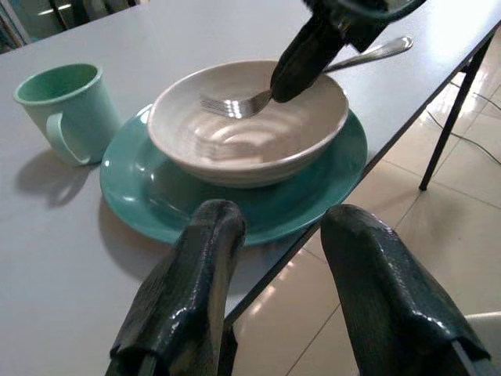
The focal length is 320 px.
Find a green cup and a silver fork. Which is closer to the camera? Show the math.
Green cup: pixel (65, 99), depth ≈ 27.4 cm
Silver fork: pixel (240, 109), depth ≈ 30.9 cm
Compare the depths: 27.4 < 30.9
Answer: green cup
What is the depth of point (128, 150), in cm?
29.1
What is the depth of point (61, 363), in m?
0.188
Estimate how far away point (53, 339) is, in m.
0.198
